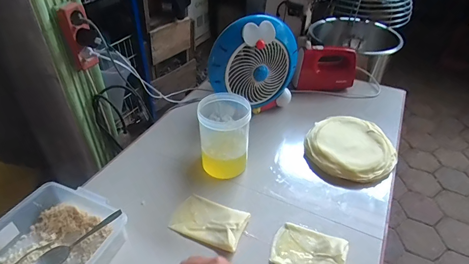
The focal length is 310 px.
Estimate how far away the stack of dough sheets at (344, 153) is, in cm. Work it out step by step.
Edges: (304, 137), (397, 160)
Actual span ≈ 23.2 cm
Span in the image = √((397 - 304)² + (160 - 137)²) = 96 px
Distance = focal length × actual span / span in the image = 310 × 23.2 / 96 = 74.9 cm
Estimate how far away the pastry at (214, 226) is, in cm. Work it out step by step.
Edges: (175, 210), (242, 233)
Actual span ≈ 13.8 cm
Span in the image = √((242 - 175)² + (233 - 210)²) = 71 px
Distance = focal length × actual span / span in the image = 310 × 13.8 / 71 = 60.3 cm
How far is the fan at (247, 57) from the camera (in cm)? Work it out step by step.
Edges: (255, 14), (255, 113)
Actual span ≈ 26.1 cm
Span in the image = 113 - 14 = 99 px
Distance = focal length × actual span / span in the image = 310 × 26.1 / 99 = 81.7 cm
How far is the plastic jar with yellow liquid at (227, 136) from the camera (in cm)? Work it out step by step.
Edges: (223, 92), (223, 179)
Actual span ≈ 19.4 cm
Span in the image = 179 - 92 = 87 px
Distance = focal length × actual span / span in the image = 310 × 19.4 / 87 = 69.1 cm
